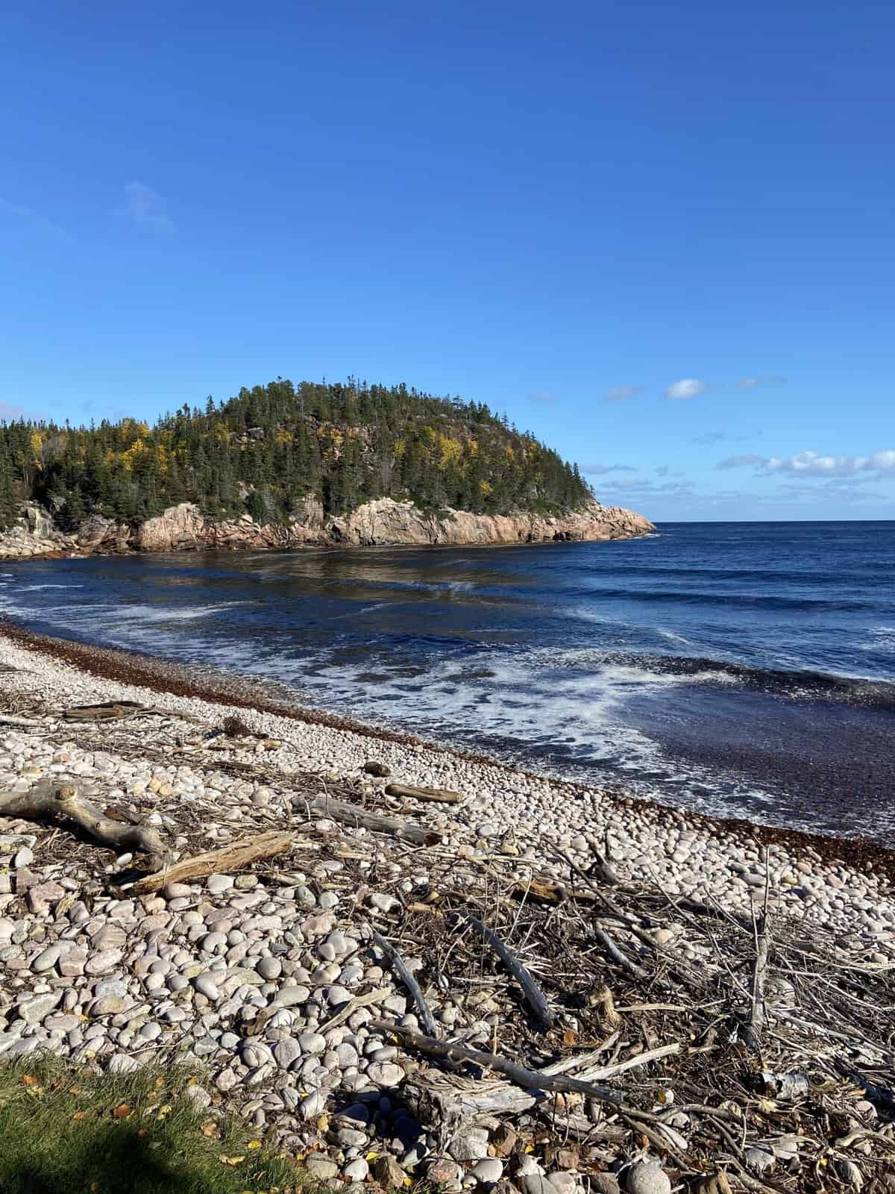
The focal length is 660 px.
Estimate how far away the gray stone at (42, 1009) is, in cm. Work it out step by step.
Endpoints: (17, 1014), (62, 996)
Real size: about 37.6 cm
Size in the image = sqrt((62 - 17)^2 + (1014 - 996)^2) = 48 px
Depth = focal length * real size / size in the image = 660 * 37.6 / 48 = 517.0 cm
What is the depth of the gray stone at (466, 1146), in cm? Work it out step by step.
Endpoints: (449, 1144), (489, 1144)
Real size: about 25.3 cm
Size in the image = 489 - 449 = 40 px
Depth = focal length * real size / size in the image = 660 * 25.3 / 40 = 417.4 cm
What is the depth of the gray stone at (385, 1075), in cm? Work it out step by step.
Endpoints: (367, 1075), (405, 1075)
Real size: about 27.5 cm
Size in the image = 405 - 367 = 38 px
Depth = focal length * real size / size in the image = 660 * 27.5 / 38 = 477.6 cm
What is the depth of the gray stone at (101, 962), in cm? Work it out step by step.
Endpoints: (85, 967), (122, 957)
Real size: about 33.2 cm
Size in the image = sqrt((122 - 85)^2 + (967 - 957)^2) = 38 px
Depth = focal length * real size / size in the image = 660 * 33.2 / 38 = 576.6 cm
